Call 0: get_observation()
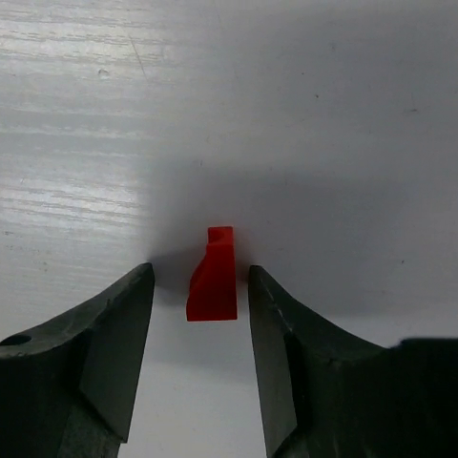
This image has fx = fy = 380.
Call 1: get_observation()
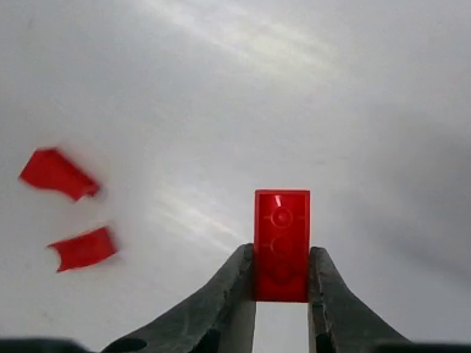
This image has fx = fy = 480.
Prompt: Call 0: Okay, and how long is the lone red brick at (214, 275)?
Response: About 3.4 cm.

